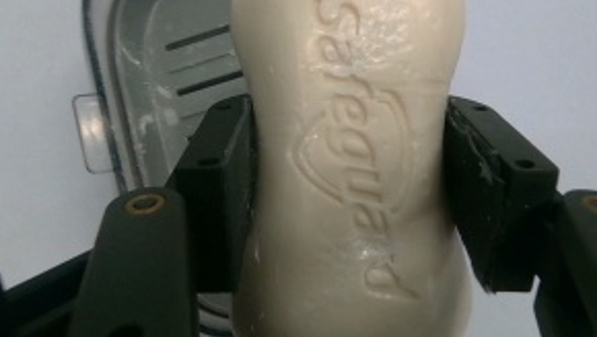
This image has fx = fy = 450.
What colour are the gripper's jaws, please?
The gripper's jaws are black.
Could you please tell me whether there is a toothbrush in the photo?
No, there isn't.
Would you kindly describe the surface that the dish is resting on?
The dish is resting on a plain, pale surface.
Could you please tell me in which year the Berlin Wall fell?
1989
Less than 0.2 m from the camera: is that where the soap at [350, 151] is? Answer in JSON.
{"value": true}
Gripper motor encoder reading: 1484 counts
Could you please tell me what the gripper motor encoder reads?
1484 counts
